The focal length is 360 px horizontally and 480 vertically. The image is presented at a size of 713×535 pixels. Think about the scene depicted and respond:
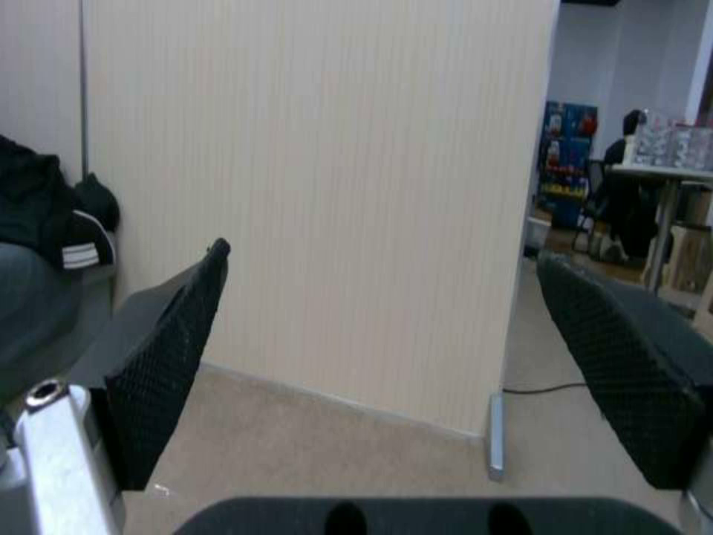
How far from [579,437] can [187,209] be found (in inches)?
49.06

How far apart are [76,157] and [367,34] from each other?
92.0 centimetres

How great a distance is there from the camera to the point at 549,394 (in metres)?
1.258

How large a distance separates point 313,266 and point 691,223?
373.1 cm

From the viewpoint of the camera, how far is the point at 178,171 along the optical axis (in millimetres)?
1041

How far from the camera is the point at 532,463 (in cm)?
93.2

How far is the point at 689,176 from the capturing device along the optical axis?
2.306m

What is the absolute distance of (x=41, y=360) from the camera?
91.7 centimetres

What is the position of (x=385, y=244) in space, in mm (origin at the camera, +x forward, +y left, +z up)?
(959, -72, 45)

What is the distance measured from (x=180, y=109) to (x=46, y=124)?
1.507ft

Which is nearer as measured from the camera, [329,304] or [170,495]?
[170,495]

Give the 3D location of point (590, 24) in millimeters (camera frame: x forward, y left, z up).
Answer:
(6186, -3971, 3109)

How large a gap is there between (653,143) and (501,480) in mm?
2459

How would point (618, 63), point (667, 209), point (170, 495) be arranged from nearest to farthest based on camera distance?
point (170, 495), point (667, 209), point (618, 63)

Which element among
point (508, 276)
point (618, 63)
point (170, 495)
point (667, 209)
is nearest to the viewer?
point (170, 495)

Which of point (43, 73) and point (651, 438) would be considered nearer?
point (651, 438)

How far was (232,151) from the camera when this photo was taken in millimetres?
1002

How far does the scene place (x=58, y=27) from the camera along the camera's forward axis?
1.047 meters

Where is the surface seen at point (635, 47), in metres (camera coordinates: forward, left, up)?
(5.991, -4.583, 2.724)

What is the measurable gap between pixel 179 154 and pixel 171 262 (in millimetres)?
244

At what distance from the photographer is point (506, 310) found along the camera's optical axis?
92.7cm

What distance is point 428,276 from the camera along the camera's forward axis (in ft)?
3.118
